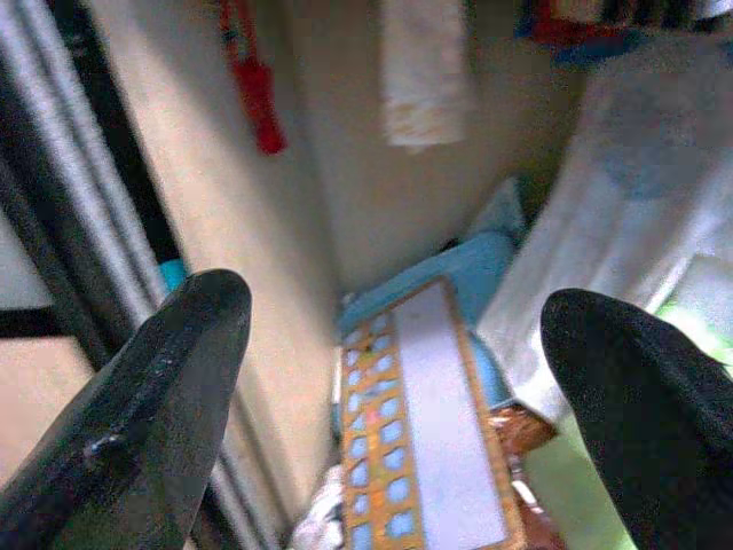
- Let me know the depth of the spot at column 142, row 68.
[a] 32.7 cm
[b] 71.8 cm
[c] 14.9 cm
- a
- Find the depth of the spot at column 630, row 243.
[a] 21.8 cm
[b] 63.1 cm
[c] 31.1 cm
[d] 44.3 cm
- d
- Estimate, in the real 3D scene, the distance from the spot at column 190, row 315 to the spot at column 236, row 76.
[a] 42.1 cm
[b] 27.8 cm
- a
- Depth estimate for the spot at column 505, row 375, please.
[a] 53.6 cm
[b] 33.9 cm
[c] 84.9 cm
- a
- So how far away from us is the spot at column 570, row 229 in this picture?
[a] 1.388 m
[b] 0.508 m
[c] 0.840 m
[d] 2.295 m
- b
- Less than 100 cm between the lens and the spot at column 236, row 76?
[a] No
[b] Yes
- b
